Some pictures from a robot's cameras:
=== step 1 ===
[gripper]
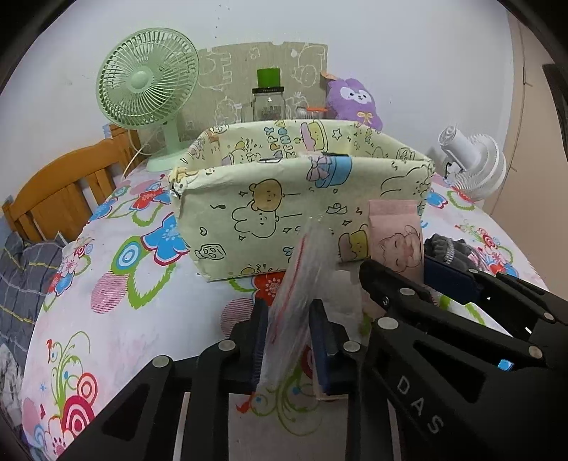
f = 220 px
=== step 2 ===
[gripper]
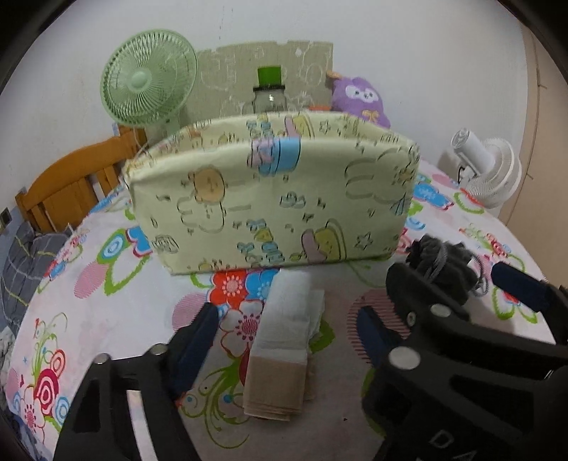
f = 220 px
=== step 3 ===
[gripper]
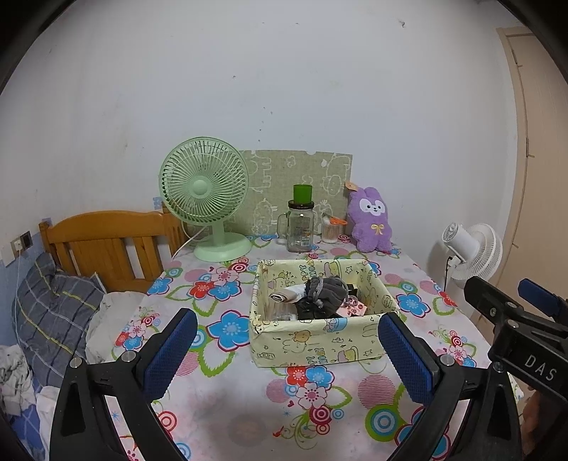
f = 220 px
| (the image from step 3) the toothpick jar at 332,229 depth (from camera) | 668 mm |
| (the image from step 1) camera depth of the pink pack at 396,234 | 121 mm |
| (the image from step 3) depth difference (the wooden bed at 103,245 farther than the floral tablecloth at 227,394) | 432 mm |
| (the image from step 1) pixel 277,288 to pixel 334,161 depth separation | 56 mm |
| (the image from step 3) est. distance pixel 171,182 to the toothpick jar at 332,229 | 476 mm |
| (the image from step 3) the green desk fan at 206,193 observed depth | 452 mm |
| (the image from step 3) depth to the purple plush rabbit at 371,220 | 625 mm |
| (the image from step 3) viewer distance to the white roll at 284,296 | 305 mm |
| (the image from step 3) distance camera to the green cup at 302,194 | 572 mm |
